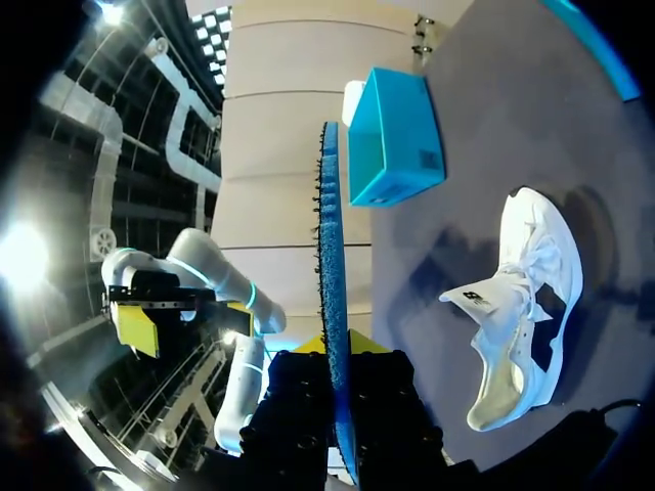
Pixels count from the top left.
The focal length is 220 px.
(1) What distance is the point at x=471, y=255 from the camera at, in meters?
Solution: 0.343 m
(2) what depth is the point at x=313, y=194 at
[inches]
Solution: 70.7 in
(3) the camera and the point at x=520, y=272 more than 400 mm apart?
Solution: nope
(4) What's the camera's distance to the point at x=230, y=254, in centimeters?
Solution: 161.2 cm
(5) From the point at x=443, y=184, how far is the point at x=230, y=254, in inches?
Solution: 65.3 in
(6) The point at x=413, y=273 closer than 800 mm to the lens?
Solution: yep
